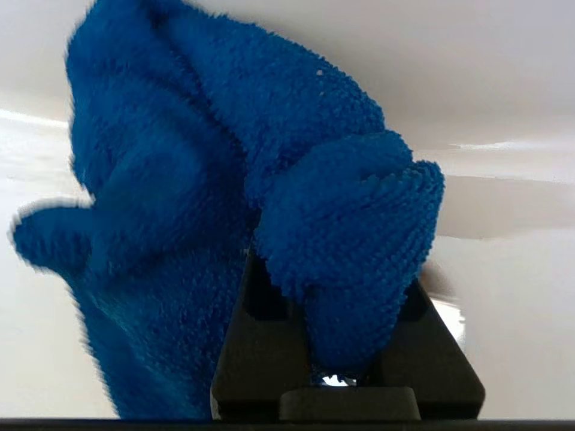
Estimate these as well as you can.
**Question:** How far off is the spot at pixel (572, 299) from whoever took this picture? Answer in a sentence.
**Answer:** That's 167 mm.

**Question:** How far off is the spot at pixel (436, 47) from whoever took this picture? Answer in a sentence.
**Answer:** That's 179 mm.

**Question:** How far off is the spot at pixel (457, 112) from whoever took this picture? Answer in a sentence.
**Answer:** That's 184 mm.

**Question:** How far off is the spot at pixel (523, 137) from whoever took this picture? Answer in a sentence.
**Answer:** That's 178 mm.

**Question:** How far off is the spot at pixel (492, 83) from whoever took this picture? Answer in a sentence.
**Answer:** That's 181 mm.

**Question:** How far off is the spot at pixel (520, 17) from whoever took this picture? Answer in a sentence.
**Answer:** That's 166 mm.

